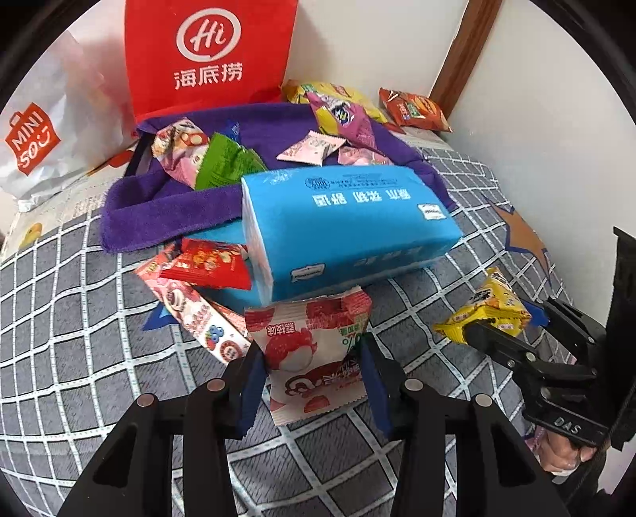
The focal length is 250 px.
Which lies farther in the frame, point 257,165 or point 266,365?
point 257,165

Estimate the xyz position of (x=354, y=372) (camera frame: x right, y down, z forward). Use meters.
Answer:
(0.022, 0.052, 0.123)

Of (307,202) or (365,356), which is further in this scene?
(307,202)

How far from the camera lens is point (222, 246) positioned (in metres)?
0.152

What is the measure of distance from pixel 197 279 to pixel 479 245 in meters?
0.298

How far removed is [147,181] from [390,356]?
272 mm

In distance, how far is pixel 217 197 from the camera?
0.171 meters

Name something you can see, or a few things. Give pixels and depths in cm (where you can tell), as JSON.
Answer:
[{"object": "purple towel", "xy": [158, 207], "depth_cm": 15.4}, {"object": "blue tissue pack", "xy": [346, 222], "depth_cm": 14.3}, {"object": "red-and-white strawberry snack packet", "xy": [310, 358], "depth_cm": 10.7}, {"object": "red paper bag", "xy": [207, 55]}, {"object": "white plastic bag", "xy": [40, 135]}]

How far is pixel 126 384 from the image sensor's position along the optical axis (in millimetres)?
116

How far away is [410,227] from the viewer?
15.5 cm

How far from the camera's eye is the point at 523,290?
0.218m

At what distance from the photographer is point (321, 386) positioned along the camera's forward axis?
119mm

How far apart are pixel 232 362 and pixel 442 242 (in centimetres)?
16.0

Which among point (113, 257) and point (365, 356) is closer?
point (365, 356)

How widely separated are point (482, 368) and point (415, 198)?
0.153 metres

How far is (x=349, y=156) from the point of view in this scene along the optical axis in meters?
0.258

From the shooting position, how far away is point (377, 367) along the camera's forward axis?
0.293ft

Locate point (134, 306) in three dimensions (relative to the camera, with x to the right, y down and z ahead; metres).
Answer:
(-0.133, 0.022, 0.146)
